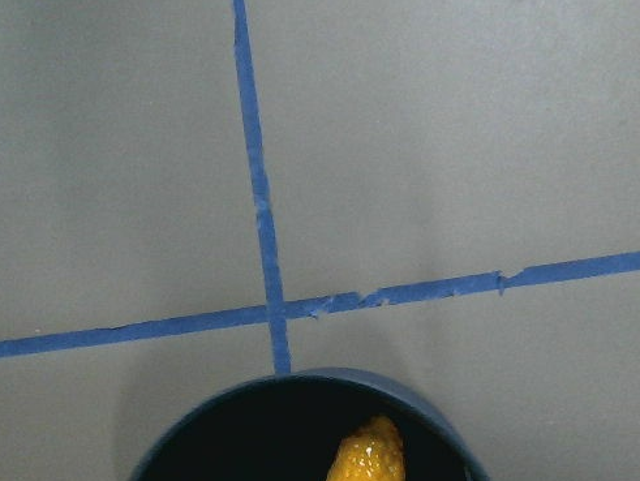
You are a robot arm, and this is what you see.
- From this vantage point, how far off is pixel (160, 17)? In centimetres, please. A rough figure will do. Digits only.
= 38
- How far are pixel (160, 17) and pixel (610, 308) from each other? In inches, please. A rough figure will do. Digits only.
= 12
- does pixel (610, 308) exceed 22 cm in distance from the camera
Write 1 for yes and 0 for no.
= 1
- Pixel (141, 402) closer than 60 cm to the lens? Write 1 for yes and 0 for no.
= 1
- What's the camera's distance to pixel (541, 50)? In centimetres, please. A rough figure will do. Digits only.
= 33
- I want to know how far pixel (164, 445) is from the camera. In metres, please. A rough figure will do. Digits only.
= 0.28
